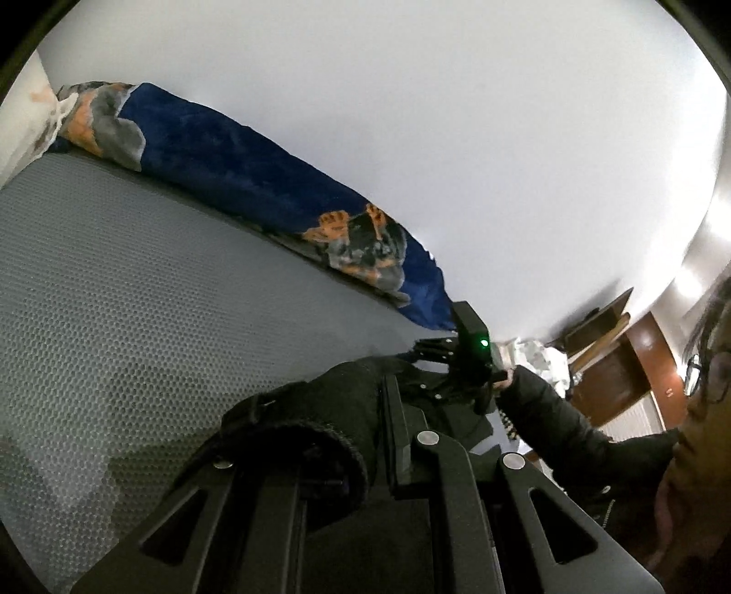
* **the point at (553, 136) observed depth:** 44 cm
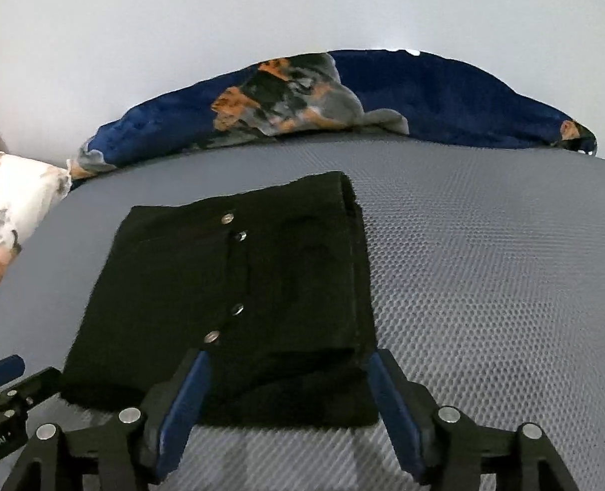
* **the pants located at (240, 295) observed depth:** 22 cm
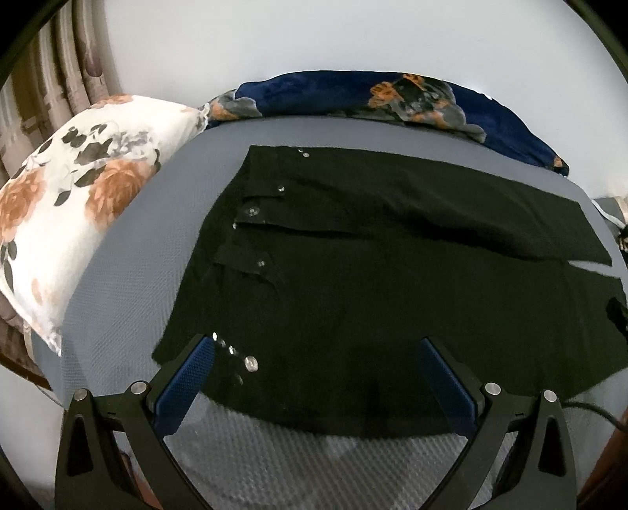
* **the point at (323, 452) observed depth:** 14 cm
